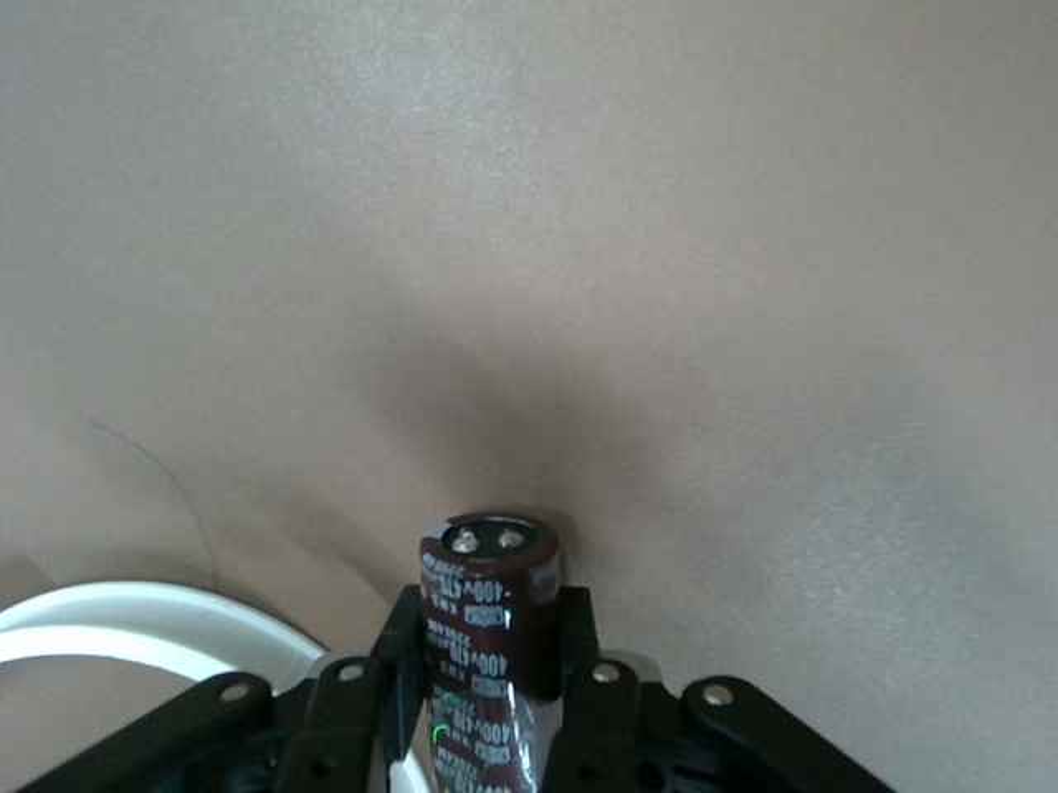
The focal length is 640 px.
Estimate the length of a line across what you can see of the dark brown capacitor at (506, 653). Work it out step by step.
Real size: about 2.8 cm
Opposite edges: (425, 653), (557, 653)
Size in pixels = 557 - 425 = 132 px
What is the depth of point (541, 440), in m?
0.16
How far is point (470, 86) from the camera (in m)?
0.14
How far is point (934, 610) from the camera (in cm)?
16.1
